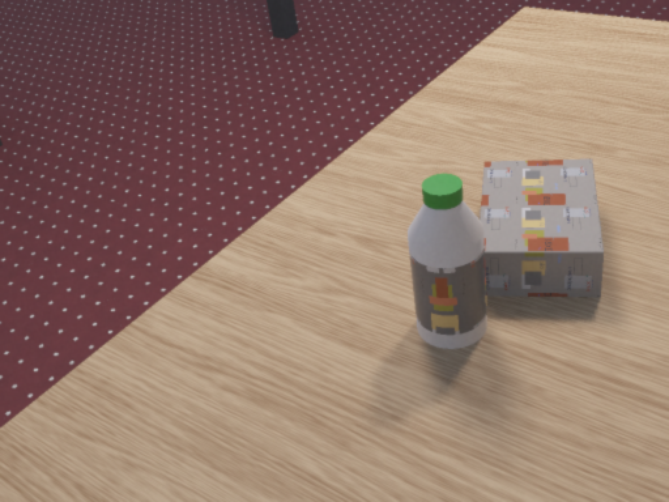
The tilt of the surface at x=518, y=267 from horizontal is 90°.
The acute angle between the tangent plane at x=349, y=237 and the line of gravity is 90°.
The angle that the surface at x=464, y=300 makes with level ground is 90°.
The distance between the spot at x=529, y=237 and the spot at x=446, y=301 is 11 cm.
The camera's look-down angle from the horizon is 36°.
